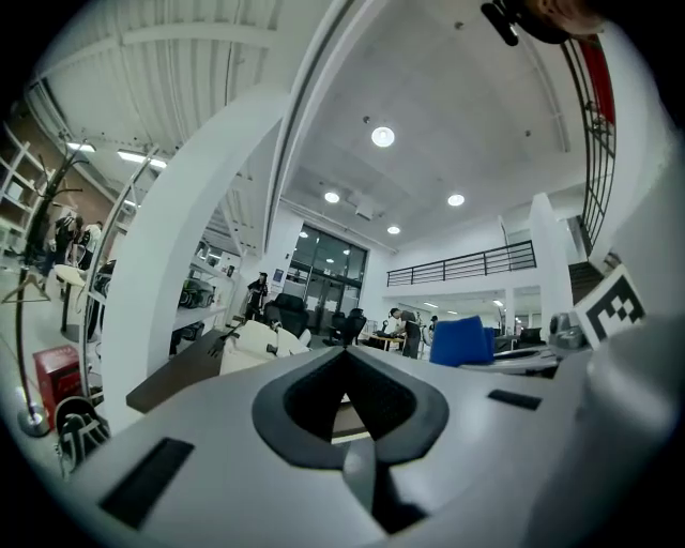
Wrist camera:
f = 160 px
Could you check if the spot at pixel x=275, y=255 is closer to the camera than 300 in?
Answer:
yes
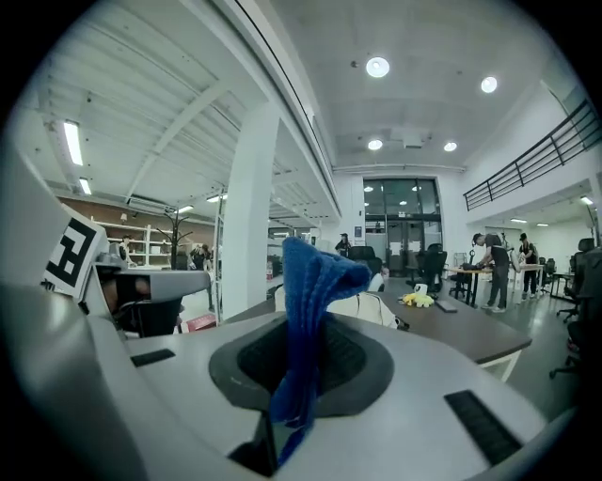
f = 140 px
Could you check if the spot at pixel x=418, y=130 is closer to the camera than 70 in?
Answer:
no
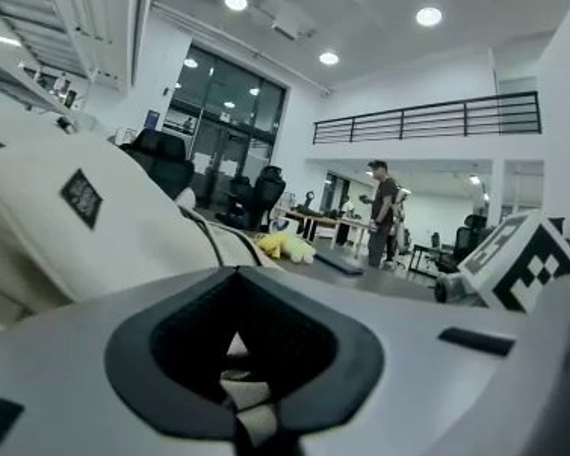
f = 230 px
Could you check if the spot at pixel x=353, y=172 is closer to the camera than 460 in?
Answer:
yes
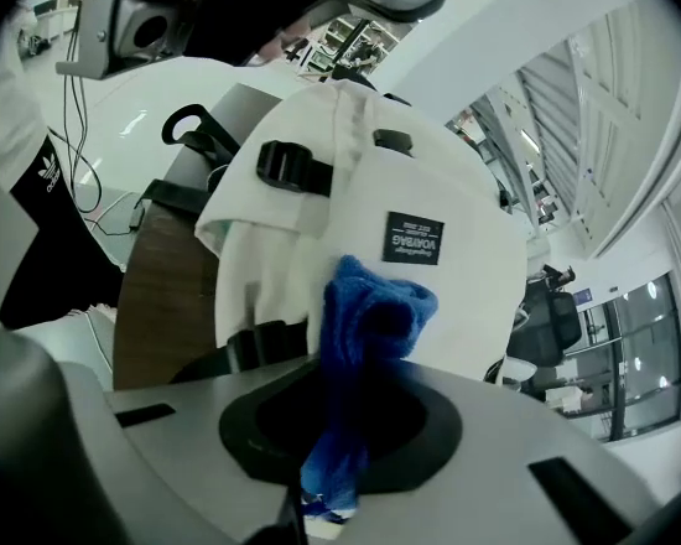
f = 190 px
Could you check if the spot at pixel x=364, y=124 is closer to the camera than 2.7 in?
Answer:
no
